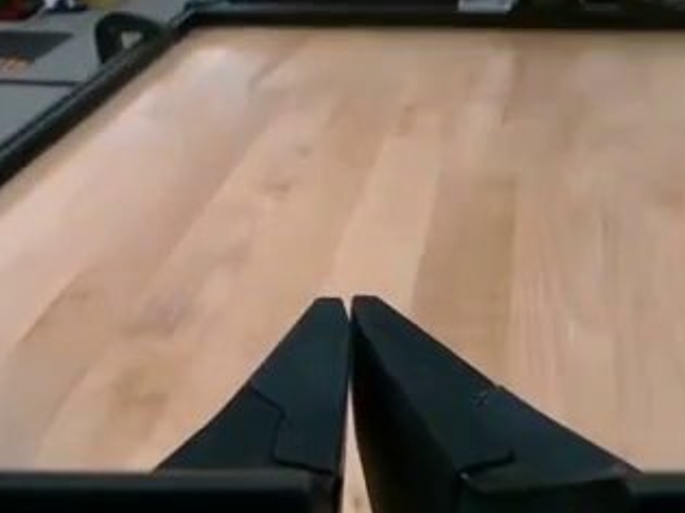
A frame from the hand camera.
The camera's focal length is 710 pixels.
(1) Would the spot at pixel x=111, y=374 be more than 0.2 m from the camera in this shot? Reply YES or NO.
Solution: YES
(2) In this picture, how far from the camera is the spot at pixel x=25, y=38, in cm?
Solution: 358.5
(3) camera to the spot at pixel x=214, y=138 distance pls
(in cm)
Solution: 52.9
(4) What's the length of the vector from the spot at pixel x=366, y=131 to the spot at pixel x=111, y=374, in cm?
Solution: 27.7
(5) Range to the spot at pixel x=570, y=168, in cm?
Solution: 46.2
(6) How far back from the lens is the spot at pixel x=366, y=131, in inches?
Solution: 20.6
